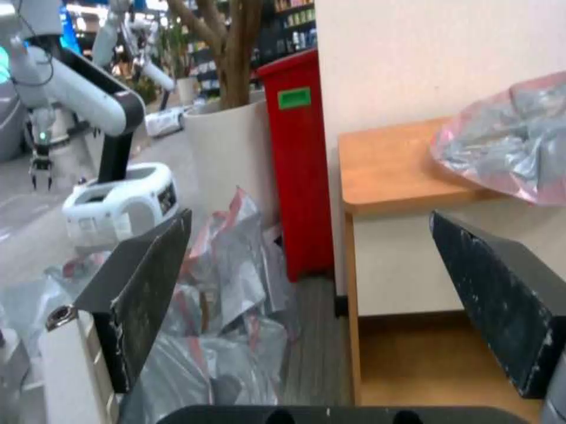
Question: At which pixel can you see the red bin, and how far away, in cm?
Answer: 300,159, 93 cm

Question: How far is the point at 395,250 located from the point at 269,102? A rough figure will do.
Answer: Around 57 cm.

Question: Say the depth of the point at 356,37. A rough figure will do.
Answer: Around 65 cm.

